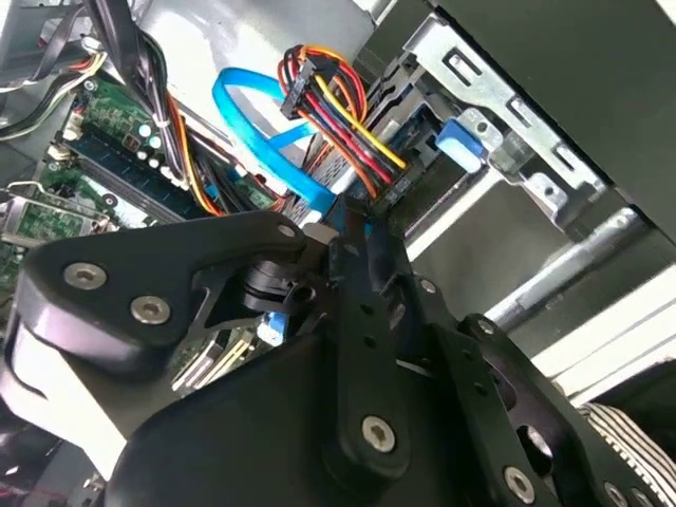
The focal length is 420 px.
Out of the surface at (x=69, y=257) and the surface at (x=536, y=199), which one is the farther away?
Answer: The surface at (x=536, y=199) is further.
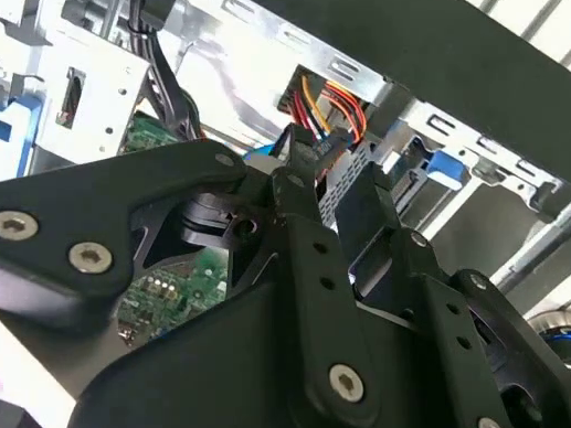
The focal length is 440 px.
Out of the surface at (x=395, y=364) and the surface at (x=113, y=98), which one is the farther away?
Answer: The surface at (x=113, y=98) is further.
